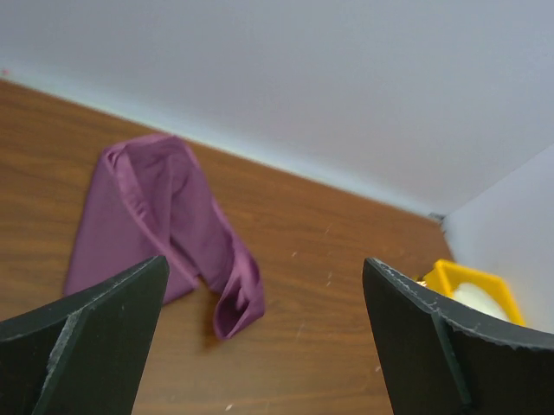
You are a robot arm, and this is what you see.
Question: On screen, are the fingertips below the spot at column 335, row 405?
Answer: no

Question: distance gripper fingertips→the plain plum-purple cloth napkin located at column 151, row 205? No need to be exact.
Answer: 0.43 metres

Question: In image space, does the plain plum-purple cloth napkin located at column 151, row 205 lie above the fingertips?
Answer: yes

